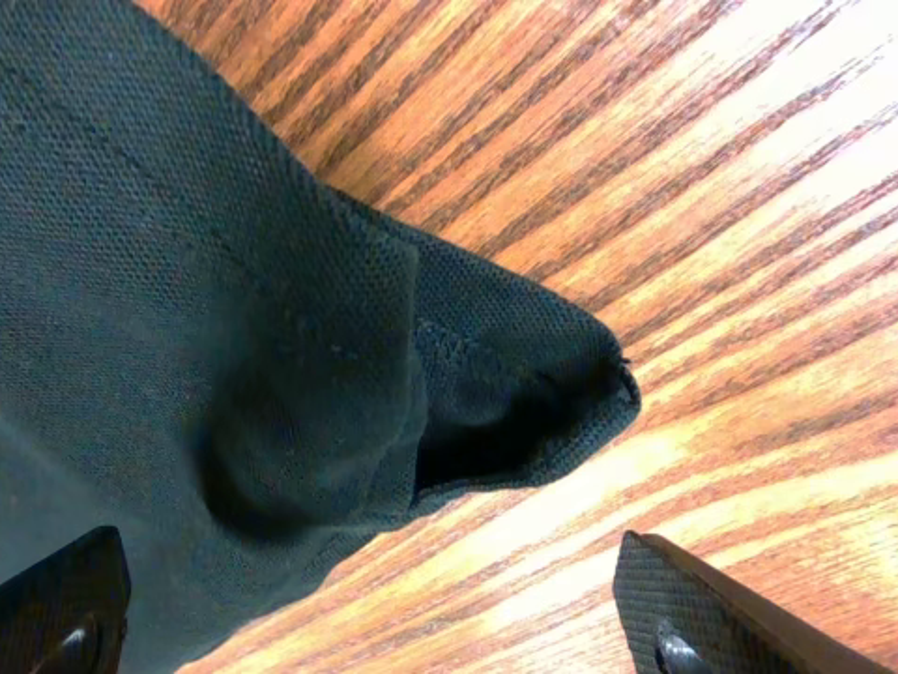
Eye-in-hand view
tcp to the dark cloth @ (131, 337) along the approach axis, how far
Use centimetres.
Approximately 1.2 centimetres.
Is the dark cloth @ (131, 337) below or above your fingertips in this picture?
In the picture, the dark cloth @ (131, 337) is above the fingertips.
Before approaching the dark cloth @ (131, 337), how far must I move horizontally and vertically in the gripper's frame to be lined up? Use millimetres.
Move the gripper 39 millimetres to the left and 32 millimetres up.
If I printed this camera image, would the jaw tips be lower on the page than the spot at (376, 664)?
No.
